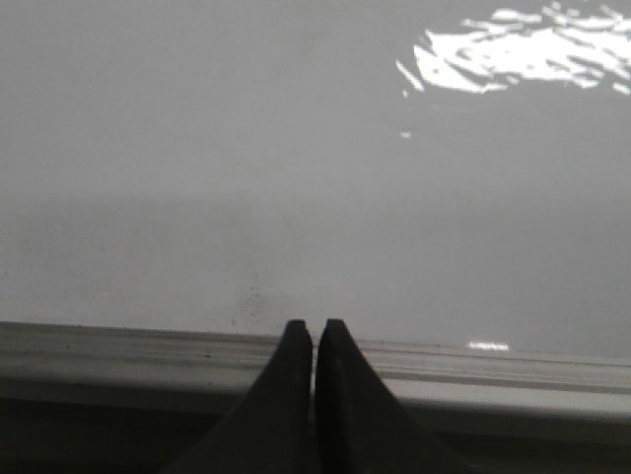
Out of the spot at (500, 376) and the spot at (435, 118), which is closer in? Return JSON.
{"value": "spot at (500, 376)"}
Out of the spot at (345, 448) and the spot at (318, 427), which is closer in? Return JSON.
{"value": "spot at (345, 448)"}
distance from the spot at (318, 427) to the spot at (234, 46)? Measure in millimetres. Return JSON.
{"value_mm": 139}
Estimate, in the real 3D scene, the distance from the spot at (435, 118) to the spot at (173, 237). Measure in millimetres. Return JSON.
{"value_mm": 103}
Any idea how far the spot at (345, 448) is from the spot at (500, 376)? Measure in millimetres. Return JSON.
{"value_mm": 98}
